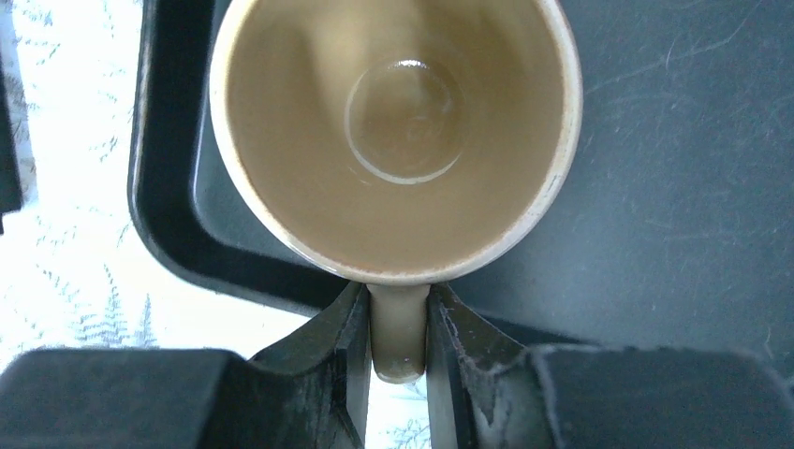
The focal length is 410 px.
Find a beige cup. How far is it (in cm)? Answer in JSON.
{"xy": [395, 107], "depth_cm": 16.0}
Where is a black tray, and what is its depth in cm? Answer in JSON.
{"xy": [652, 264], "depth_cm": 18.6}
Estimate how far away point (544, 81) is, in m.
0.102
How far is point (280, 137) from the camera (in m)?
0.116
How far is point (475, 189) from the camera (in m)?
0.131
